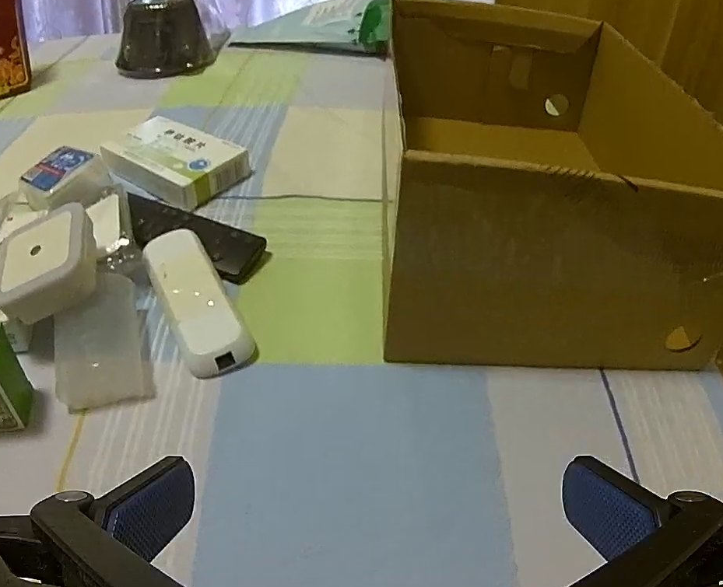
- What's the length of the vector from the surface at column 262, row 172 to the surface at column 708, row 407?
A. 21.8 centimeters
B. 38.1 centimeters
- B
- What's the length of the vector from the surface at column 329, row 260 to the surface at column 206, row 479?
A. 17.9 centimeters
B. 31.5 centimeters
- A
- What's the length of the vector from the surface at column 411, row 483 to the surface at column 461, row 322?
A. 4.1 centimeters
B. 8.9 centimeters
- B
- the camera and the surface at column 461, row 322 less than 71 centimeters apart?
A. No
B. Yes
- B
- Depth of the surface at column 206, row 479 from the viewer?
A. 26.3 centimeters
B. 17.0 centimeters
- A
